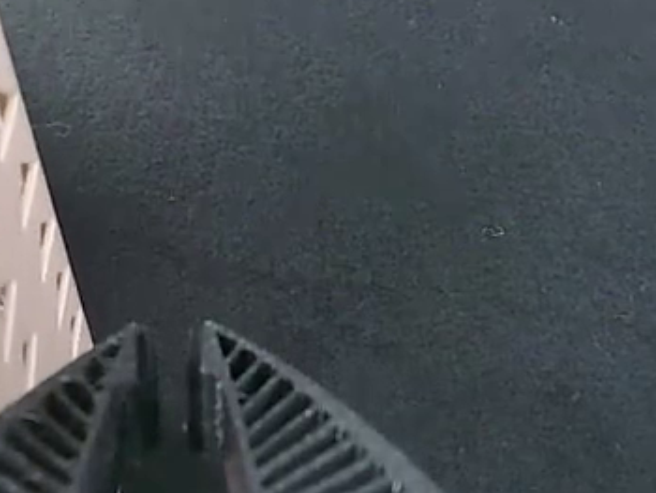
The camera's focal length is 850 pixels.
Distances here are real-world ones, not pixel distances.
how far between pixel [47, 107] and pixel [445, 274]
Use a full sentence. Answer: The direct distance between pixel [47, 107] and pixel [445, 274] works out to 5.9 in.
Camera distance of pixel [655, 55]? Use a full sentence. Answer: Pixel [655, 55] lies at roughly 12.4 in from the camera.
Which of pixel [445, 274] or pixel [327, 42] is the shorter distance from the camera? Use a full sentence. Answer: Between pixel [445, 274] and pixel [327, 42], the one that comes first in depth is pixel [445, 274].
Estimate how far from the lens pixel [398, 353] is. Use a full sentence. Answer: In this image, the depth of pixel [398, 353] is roughly 9.4 in.
